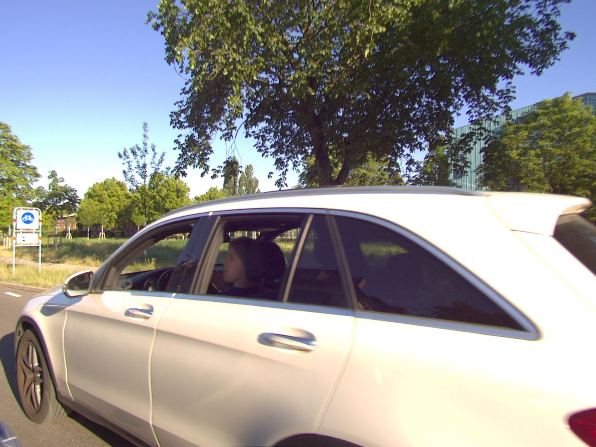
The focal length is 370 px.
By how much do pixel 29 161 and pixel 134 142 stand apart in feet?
90.2

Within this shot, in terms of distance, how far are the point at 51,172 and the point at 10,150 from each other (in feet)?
52.9

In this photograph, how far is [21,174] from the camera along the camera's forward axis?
36105 mm

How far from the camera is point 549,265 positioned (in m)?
2.15

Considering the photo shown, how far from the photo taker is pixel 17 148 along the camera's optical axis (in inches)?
1364

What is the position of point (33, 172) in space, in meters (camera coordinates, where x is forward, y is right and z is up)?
(35.36, -26.50, 4.94)

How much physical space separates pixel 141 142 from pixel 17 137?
2968 cm

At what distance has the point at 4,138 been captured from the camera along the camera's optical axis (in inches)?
1389

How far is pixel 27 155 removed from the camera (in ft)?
116

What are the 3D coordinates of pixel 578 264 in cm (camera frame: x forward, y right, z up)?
(206, 146, -21)

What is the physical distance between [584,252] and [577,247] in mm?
121

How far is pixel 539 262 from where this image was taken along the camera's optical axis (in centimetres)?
221

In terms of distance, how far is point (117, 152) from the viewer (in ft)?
50.6

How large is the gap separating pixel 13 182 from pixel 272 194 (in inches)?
1625

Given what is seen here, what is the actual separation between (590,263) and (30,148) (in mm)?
45471

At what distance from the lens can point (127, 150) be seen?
623 inches

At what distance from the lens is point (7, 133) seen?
34.8 meters

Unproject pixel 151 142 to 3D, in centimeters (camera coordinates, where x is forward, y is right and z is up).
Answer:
(1627, -662, 354)
